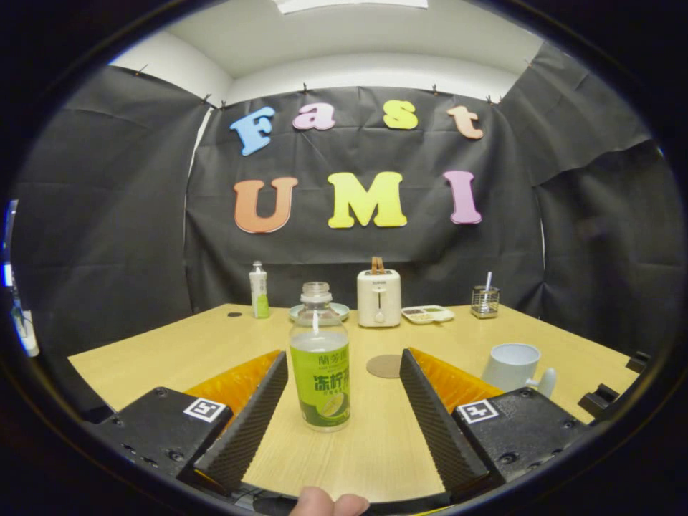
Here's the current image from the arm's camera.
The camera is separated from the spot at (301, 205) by 0.984 meters.
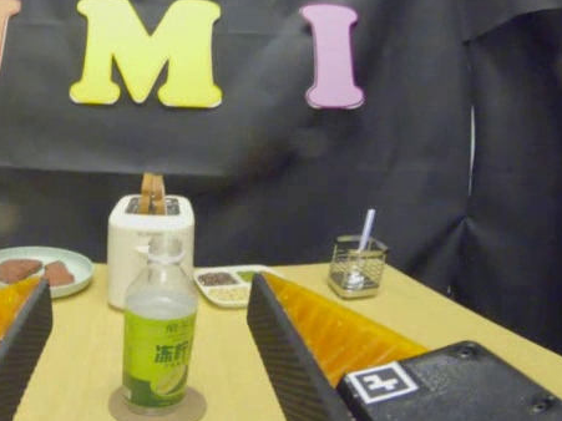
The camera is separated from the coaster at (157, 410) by 0.327 meters.
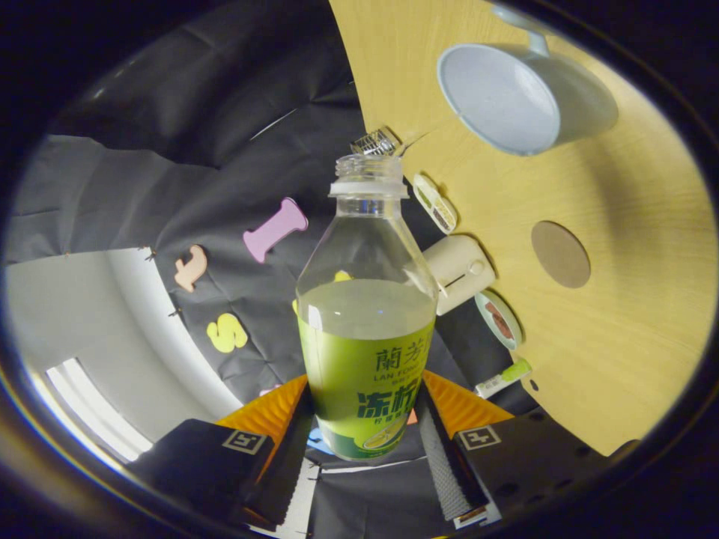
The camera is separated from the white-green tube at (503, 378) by 0.502 meters.
